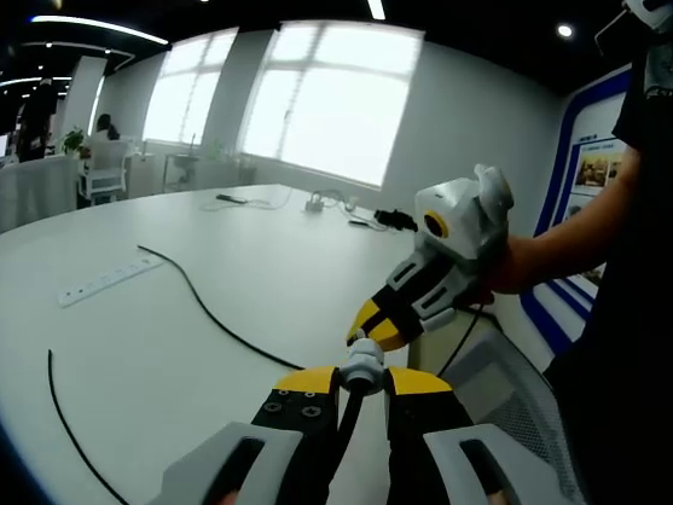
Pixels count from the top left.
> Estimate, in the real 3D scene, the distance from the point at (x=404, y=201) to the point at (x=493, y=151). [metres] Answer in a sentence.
The Euclidean distance from the point at (x=404, y=201) to the point at (x=493, y=151) measures 0.99 metres.
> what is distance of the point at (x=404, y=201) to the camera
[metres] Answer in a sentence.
Measured from the camera, the point at (x=404, y=201) is 2.32 metres away.
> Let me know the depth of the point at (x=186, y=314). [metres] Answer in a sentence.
From the viewpoint of this photo, the point at (x=186, y=314) is 0.39 metres away.
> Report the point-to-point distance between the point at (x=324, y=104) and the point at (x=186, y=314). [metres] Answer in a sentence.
Taking depth into account, the point at (x=324, y=104) and the point at (x=186, y=314) are 2.60 metres apart.
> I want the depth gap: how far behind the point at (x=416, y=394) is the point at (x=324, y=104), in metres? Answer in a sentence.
From the viewpoint, the point at (x=324, y=104) is farther than the point at (x=416, y=394) by approximately 2.31 metres.
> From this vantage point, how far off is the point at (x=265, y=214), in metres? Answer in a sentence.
Measured from the camera, the point at (x=265, y=214) is 1.11 metres away.
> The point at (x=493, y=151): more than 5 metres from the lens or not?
nope
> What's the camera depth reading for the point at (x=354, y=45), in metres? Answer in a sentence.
From where the picture was taken, the point at (x=354, y=45) is about 2.09 metres away.
